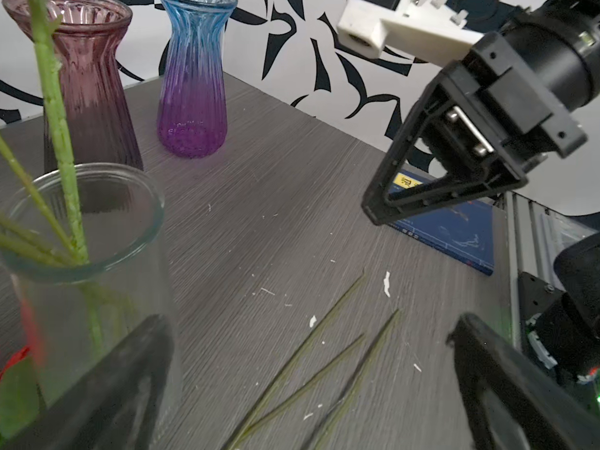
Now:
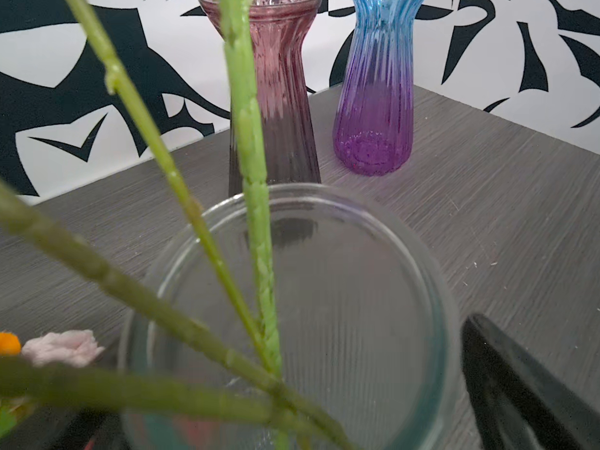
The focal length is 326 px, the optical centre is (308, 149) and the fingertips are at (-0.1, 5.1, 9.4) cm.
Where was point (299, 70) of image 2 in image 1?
[115, 72]
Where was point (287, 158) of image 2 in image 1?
[106, 146]
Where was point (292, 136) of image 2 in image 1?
[110, 128]
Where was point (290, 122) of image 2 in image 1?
[107, 117]
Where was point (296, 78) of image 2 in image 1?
[112, 80]
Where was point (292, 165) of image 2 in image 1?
[112, 151]
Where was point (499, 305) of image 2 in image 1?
[274, 240]
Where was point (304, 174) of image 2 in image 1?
[124, 159]
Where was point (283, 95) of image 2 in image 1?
[98, 95]
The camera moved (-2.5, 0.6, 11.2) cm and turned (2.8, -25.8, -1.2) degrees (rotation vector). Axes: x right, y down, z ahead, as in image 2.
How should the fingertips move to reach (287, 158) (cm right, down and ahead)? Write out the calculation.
Same point in image 1: (106, 146)
Lens distortion: small, but non-square pixels can throw off triangulation
Depth: about 29.7 cm
Right of the camera = (x - centre x) * depth / focal length = (287 - 308) * 29.7 / 326 = -1.9 cm
Down from the camera = (y - centre y) * depth / focal length = (158 - 149) * 29.7 / 326 = 0.8 cm
Offset = (right, down, depth) - fingertips = (-1.9, 0.8, 29.7) - (-0.1, 5.1, 9.4) = (-1.8, -4.3, 20.3) cm
Would closing now pinch that exact spot? no
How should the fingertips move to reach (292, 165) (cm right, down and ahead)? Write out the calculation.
Same point in image 1: (112, 151)
Lens distortion: small, but non-square pixels can throw off triangulation
Depth: about 30.2 cm
Right of the camera: about -1.4 cm
Down from the camera: about 1.3 cm
Offset = (right, down, depth) - fingertips = (-1.4, 1.3, 30.2) - (-0.1, 5.1, 9.4) = (-1.3, -3.8, 20.8) cm
Would closing now pinch that exact spot? no
